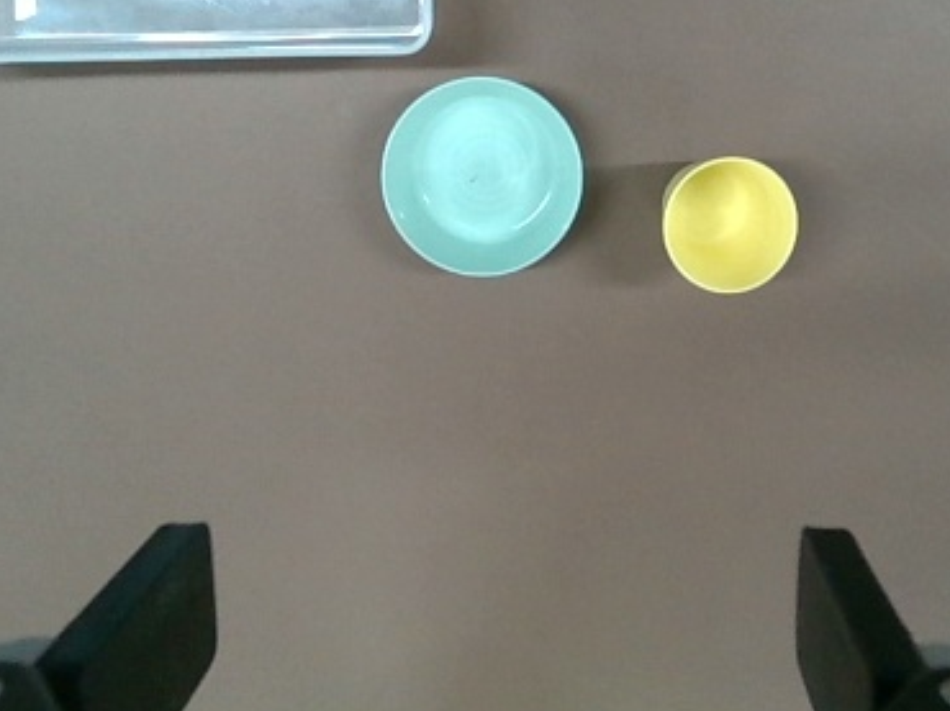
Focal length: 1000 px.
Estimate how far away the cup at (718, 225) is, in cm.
60.1
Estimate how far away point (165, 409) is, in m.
0.654
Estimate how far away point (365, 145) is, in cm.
63.2
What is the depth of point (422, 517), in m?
0.671
